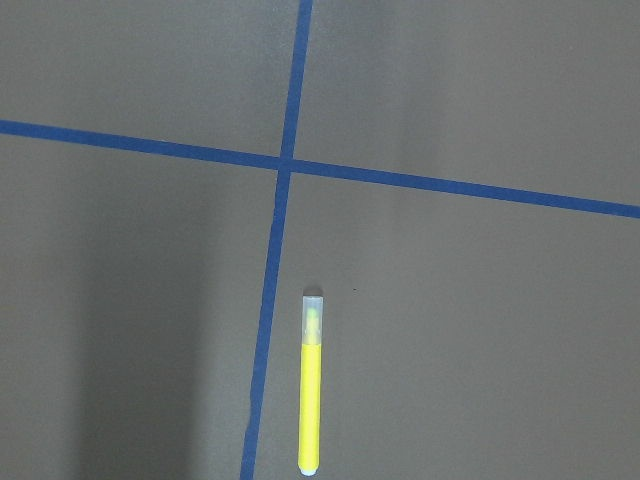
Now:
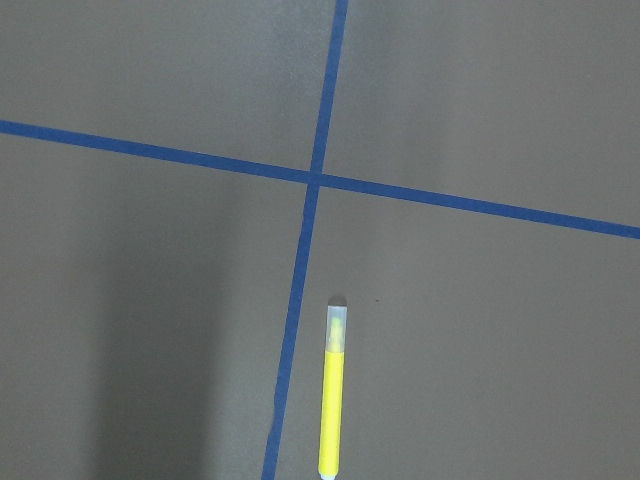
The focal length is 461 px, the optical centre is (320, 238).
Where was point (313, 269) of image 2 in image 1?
[287, 259]
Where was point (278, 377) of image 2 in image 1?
[254, 372]
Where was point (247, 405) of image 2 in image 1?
[222, 401]
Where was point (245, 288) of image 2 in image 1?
[216, 281]
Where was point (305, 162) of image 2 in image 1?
[274, 147]
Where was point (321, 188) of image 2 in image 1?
[293, 174]
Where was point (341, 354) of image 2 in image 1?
[318, 346]
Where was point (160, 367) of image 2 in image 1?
[130, 365]
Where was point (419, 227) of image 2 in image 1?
[396, 212]
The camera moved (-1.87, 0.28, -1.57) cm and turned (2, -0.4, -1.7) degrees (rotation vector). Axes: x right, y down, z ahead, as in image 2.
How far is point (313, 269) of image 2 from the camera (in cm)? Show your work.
In image 1: (287, 259)
Lens distortion: small
Corrected for the turn = (287, 259) rotated by (-2, 0.4, 1.7) degrees = (289, 274)
Disparity in x = 289 − 313 = -24 px
Pixels from centre = 289 − 320 = -31 px
Depth = (focal length × move right − pixels from centre × move ahead) / disparity = (461 × (-1.87) − (-31) × (-1.57)) / (-24) = (-862.07 − 48.67) / (-24) = -910.74 / (-24) = 37.9 cm
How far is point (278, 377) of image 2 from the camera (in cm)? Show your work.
In image 1: (254, 372)
Lens distortion: small
Corrected for the turn = (254, 372) rotated by (-2, 0.4, 1.7) degrees = (252, 387)
Disparity in x = 252 − 278 = -26 px
Pixels from centre = 252 − 320 = -68 px
Depth = (focal length × move right − pixels from centre × move ahead) / disparity = (461 × (-1.87) − (-68) × (-1.57)) / (-26) = (-862.07 − 106.76) / (-26) = -968.83 / (-26) = 37.3 cm
